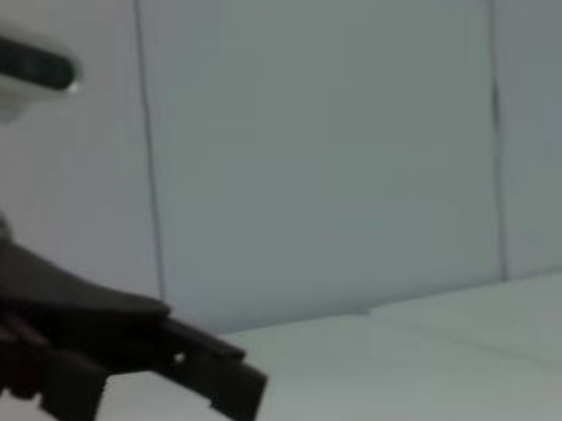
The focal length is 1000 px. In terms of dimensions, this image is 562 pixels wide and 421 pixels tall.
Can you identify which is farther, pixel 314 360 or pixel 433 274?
pixel 433 274

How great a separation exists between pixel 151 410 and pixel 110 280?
0.175 metres

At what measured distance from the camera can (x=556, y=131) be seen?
1032 millimetres

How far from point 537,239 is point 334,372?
361mm

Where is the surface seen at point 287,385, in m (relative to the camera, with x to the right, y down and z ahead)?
(0.005, 0.130, 0.752)

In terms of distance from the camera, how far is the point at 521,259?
1.040 m

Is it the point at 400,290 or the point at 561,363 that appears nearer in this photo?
the point at 561,363

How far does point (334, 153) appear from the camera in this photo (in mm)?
926

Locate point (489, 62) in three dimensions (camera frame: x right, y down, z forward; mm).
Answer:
(207, -147, 984)

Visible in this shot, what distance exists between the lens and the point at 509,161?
1013mm

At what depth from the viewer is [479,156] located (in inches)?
39.18

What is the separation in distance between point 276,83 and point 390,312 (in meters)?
0.250

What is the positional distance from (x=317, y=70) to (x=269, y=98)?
5.4cm

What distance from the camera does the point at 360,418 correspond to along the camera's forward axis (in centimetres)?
66.3

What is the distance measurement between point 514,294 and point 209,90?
1.259ft

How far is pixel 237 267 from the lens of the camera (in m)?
0.904

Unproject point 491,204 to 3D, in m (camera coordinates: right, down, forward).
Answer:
(0.214, -0.006, 1.011)

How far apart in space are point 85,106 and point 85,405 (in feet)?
1.530

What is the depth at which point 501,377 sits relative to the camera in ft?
2.411

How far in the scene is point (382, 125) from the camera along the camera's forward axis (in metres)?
0.942

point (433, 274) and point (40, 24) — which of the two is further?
point (433, 274)
